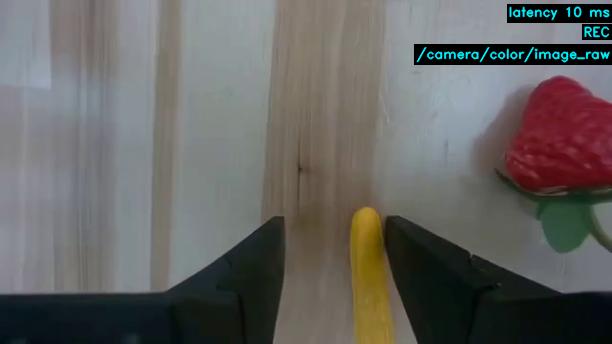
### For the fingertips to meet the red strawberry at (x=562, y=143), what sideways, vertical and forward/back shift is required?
You'd move 2.1 inches to the right, 1.4 inches up and 0.8 inches back.

